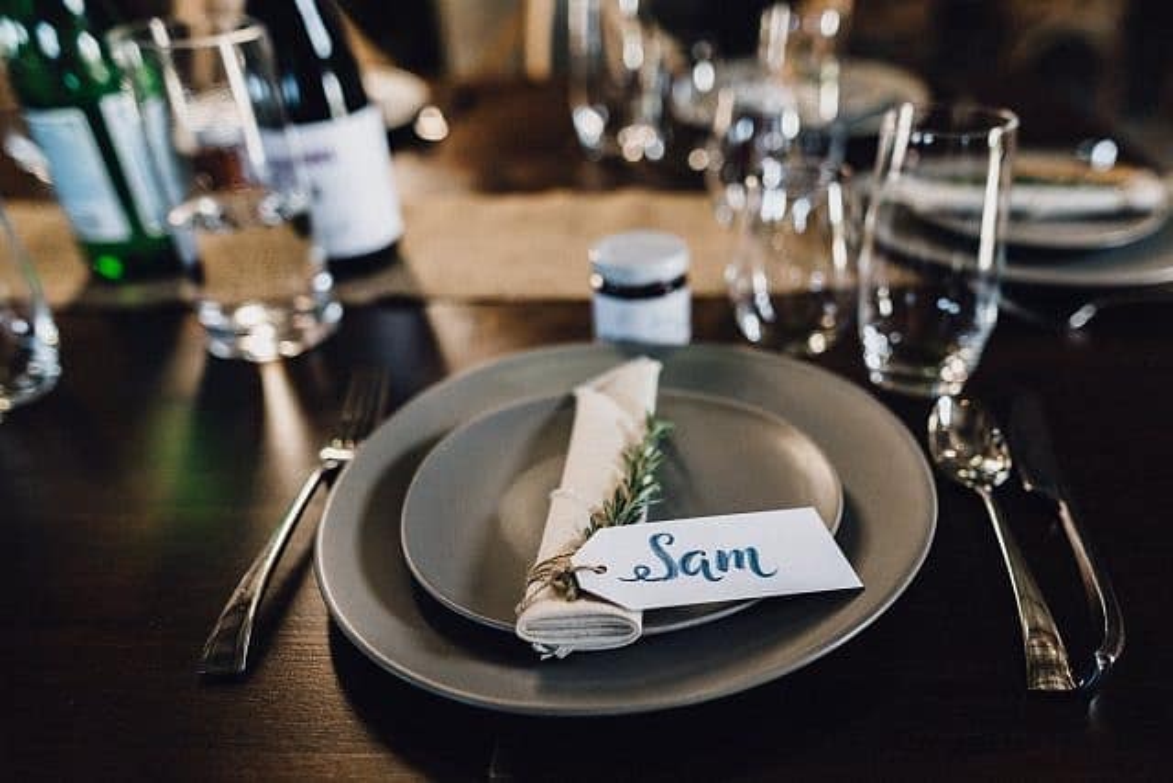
Question: Hey, which is nearer the camera, the stacked gray plate at (657, 659) or the spot at (132, 162)?
Answer: stacked gray plate at (657, 659)

Question: Hey, which is nearer the camera, the silver fork or the spot at (928, 299)?
Answer: silver fork

Question: Hey, which is nearer the camera, the spot at (13, 323) or the rolled white napkin at (576, 501)?
Answer: rolled white napkin at (576, 501)

Question: Please report the distance between the lens and the spot at (748, 582). Report lengths in centimeters. Number only.
Answer: 58

